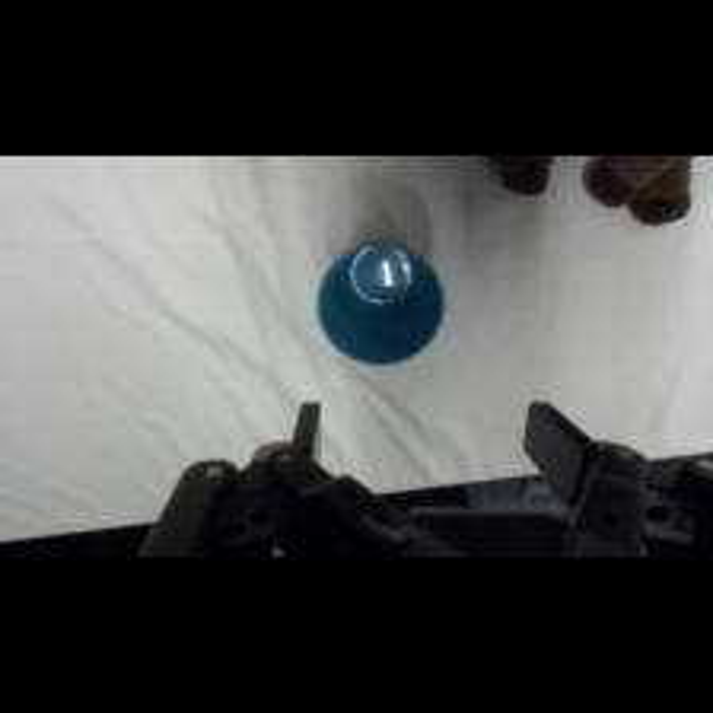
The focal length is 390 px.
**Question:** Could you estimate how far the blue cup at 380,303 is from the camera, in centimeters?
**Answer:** Approximately 31.5cm.

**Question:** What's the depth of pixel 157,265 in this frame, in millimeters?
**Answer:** Approximately 323mm.

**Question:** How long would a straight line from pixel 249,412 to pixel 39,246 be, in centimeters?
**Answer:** Approximately 22.6cm.

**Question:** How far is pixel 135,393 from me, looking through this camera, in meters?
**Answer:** Approximately 0.385m.

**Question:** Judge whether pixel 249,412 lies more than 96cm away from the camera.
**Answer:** No.

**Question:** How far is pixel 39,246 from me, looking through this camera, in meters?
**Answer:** Approximately 0.324m.

